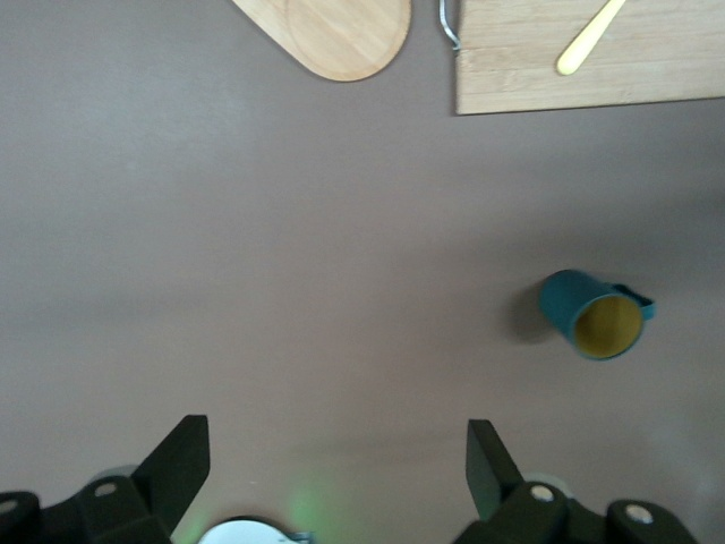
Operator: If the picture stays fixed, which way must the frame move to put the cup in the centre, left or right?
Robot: right
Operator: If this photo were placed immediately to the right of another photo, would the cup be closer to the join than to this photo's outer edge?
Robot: no
